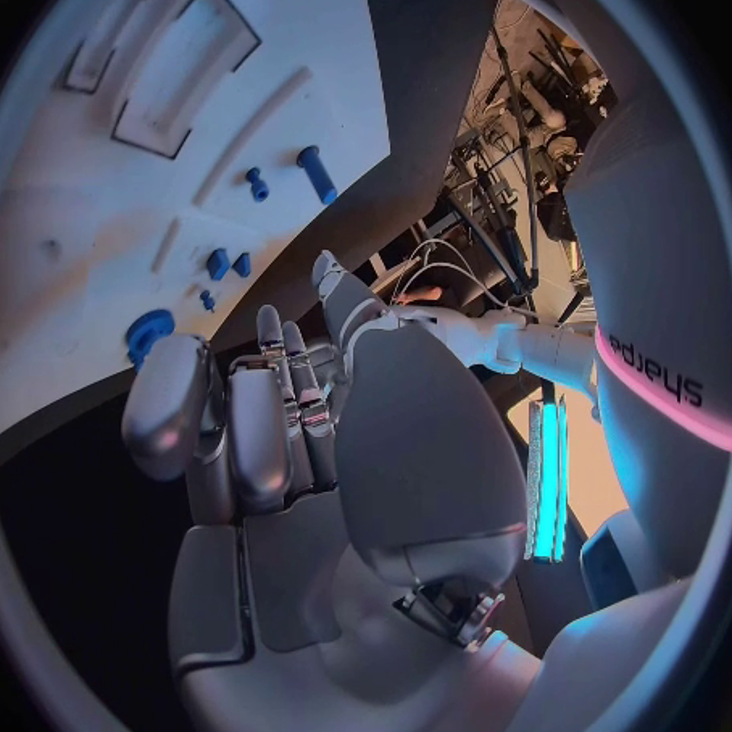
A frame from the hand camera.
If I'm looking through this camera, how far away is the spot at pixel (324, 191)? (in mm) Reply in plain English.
From the lens, the spot at pixel (324, 191) is about 152 mm away.
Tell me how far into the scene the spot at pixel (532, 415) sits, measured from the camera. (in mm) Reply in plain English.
The distance between the lens and the spot at pixel (532, 415) is 542 mm.
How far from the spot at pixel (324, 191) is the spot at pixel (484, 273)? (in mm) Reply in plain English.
From the spot at pixel (484, 273) to the spot at pixel (324, 191) it is 1537 mm.
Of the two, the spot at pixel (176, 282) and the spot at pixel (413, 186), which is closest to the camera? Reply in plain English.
Out of the spot at pixel (176, 282) and the spot at pixel (413, 186), closest to the camera is the spot at pixel (176, 282).
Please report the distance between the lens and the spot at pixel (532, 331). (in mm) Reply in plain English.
Relative to the camera, the spot at pixel (532, 331) sits at a depth of 383 mm.
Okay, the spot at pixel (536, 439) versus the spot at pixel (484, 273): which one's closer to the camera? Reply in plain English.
Depth-wise, of the spot at pixel (536, 439) and the spot at pixel (484, 273), the nearer is the spot at pixel (536, 439).
